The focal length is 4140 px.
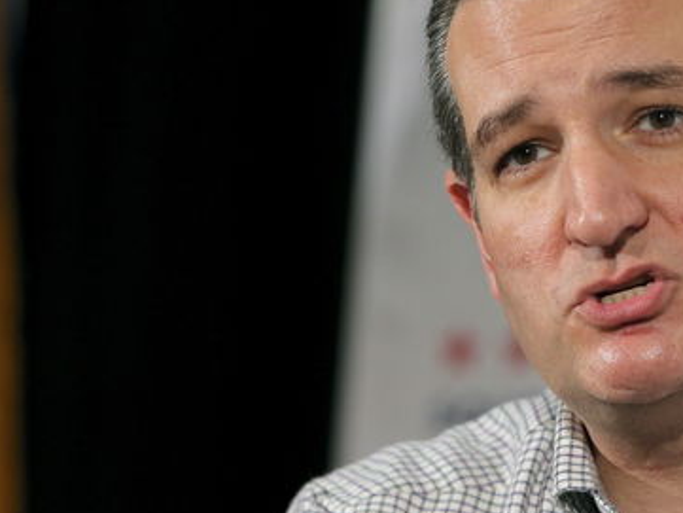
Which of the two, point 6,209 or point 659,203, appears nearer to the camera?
point 659,203

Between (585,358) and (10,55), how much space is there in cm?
377

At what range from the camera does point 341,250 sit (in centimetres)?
661

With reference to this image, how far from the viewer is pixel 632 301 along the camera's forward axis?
3528 mm

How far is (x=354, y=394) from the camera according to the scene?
599cm

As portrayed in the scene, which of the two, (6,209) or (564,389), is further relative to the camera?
(6,209)

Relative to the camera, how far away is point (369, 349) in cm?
599

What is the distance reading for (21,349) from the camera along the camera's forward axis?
6.78 meters

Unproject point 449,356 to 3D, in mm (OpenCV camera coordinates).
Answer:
(155, 144, 5930)

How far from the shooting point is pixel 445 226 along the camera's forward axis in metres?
6.03

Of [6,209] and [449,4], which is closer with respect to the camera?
[449,4]

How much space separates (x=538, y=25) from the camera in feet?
12.1

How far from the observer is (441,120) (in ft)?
13.3

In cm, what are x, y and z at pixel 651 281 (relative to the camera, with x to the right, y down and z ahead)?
(26, 2, 353)

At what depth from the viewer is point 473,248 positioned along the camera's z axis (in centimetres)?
602

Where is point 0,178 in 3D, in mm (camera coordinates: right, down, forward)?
(-542, -124, 6587)

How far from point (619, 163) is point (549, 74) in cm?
12

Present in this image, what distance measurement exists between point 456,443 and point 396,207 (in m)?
2.02

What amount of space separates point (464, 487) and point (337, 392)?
267cm

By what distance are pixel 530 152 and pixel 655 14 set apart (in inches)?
7.3

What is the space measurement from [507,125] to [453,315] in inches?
89.7
